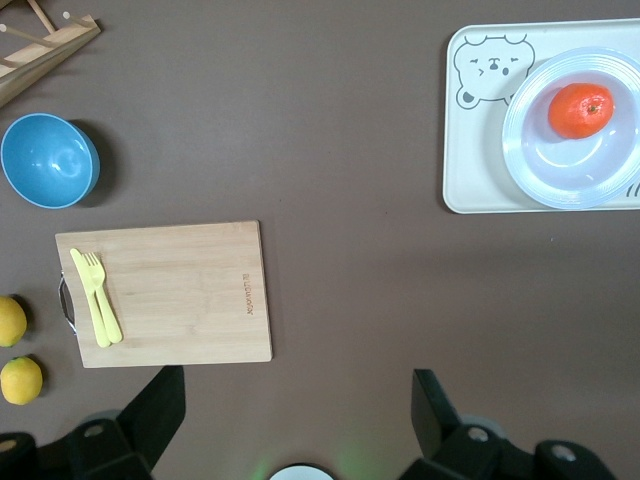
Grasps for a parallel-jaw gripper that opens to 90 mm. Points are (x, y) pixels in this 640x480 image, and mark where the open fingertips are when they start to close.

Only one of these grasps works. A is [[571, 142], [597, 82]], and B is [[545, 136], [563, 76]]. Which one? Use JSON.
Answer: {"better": "A", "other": "slips"}

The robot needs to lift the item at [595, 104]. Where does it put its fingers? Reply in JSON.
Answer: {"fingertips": [[577, 143], [582, 78]]}

